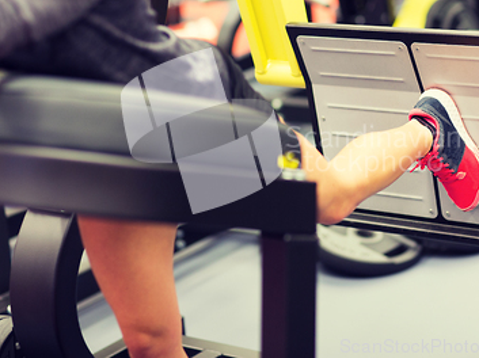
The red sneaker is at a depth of 2.45 metres.
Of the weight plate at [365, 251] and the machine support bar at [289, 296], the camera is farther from the weight plate.
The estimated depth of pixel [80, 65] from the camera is 1.95 metres.
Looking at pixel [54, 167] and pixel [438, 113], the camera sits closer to pixel [54, 167].
